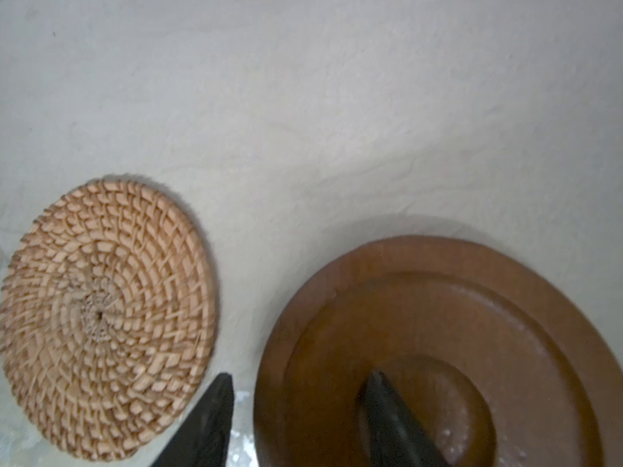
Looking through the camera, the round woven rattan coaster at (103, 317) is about 12.1 centimetres away.
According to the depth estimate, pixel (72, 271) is 12.5 centimetres from the camera.
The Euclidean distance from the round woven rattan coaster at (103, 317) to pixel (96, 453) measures 4.9 centimetres.
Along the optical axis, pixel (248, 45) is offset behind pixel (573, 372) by 3.9 centimetres.
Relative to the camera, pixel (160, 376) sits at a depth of 11.3 centimetres.
